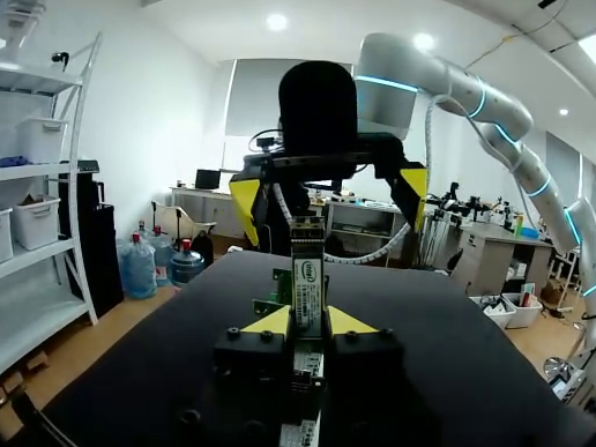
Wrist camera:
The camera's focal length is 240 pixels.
the camera and the module @ [307, 281] less than 0.2 feet apart? True or false?
False.
Please report the distance between the lens and the spot at [472, 177]. [feet] Number only.
8.3
If I'm looking through this camera, how far away is the spot at [312, 312]? [feet] Number only.
0.4
Depth ordering question: the spot at [217, 297] in front of the spot at [360, 185] relative to the camera? True or false?
True.
